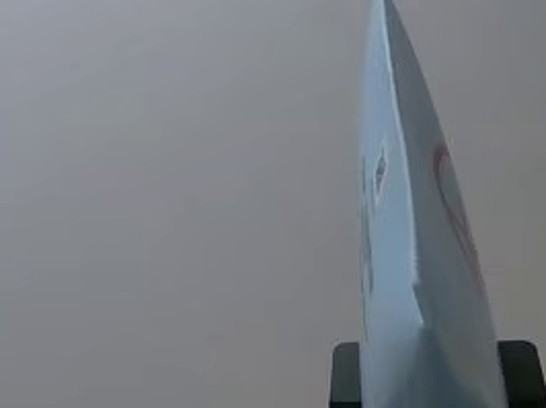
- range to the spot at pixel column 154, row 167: 0.413 m
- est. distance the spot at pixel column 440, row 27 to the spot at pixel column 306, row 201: 0.112 m
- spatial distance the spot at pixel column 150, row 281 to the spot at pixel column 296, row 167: 0.094 m
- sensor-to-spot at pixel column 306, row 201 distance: 0.420 m
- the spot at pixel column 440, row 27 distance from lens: 0.406 m
